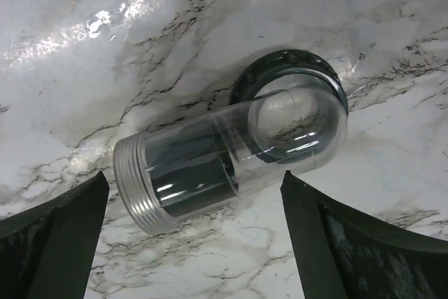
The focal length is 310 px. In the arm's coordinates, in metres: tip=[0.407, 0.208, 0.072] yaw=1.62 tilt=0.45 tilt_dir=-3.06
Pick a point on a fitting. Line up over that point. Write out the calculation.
Fitting: at (220, 162)
Spot straight below the gripper: (193, 185)
Error right in the picture ≈ 0.013 m
Error up in the picture ≈ 0.010 m
Picture right, in the arm's axes = (cos(yaw), sin(yaw)) = (cos(1.62), sin(1.62)) = (-0.049, 0.999)
Picture up, in the arm's axes = (-sin(yaw), cos(yaw)) = (-0.999, -0.049)
Move = error right × picture right + error up × picture up = 0.013 × (-0.049, 0.999) + 0.010 × (-0.999, -0.049) = (-0.011, 0.012) m
Target = tip + move = (0.407, 0.208) + (-0.011, 0.012) = (0.396, 0.220) m
Distance to move = √((-0.011)² + 0.012²) = 0.016 m
Lined up to begin with (within 0.02 m)? 0.016 < 0.02, so yes
